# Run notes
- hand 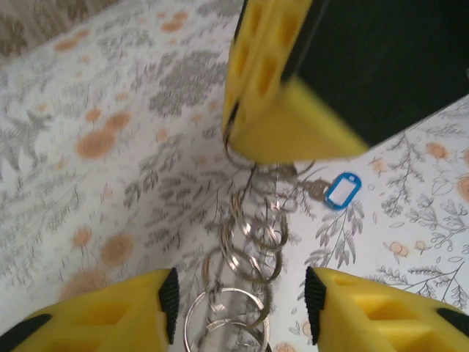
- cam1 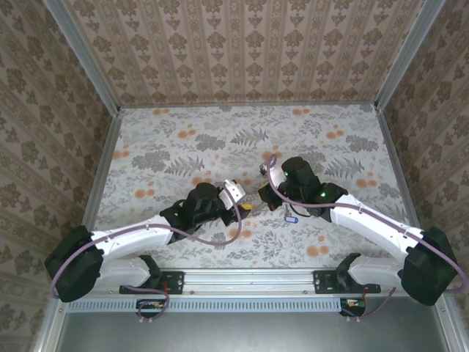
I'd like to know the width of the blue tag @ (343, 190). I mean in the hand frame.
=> 23 millimetres
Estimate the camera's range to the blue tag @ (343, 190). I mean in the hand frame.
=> 271 millimetres
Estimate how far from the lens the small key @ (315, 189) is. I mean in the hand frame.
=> 274 millimetres
